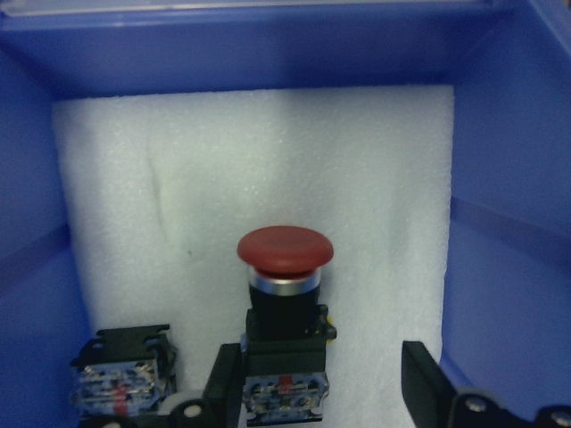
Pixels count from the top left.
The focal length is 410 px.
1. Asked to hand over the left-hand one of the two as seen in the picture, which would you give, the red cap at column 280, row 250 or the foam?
The foam
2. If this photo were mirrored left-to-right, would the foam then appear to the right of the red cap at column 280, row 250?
Yes
